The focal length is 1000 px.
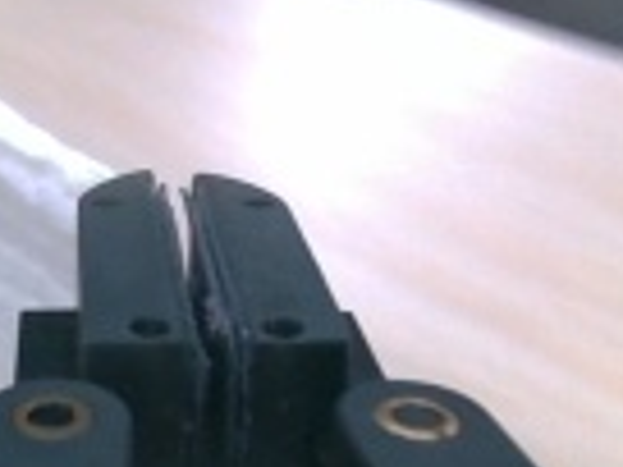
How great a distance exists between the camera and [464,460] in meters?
0.069

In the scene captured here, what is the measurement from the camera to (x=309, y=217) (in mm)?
417

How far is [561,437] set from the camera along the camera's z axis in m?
0.343

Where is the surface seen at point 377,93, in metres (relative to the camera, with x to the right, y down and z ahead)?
(0.029, -0.066, 0.488)

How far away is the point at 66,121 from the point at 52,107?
15mm

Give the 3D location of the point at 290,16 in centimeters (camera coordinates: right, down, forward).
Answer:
(-1.3, -11.7, 54.3)

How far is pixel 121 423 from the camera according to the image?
67mm

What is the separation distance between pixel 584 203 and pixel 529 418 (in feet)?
0.385

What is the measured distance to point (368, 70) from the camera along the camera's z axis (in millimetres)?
502

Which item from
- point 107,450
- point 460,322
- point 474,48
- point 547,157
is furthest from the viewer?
point 474,48

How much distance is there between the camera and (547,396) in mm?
355

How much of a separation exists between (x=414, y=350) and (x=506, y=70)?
19.1 cm

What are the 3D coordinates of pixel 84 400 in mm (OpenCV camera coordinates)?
(-16, 12, 69)

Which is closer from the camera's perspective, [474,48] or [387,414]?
[387,414]

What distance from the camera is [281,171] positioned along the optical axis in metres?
0.439

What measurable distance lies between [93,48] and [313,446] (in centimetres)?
46.5

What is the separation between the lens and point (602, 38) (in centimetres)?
181.7

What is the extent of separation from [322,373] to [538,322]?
0.311 metres

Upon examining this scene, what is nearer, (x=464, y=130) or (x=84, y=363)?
(x=84, y=363)

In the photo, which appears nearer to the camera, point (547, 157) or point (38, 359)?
point (38, 359)

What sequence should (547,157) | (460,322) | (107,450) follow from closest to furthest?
(107,450), (460,322), (547,157)

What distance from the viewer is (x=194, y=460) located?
82 millimetres

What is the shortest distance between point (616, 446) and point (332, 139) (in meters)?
0.181
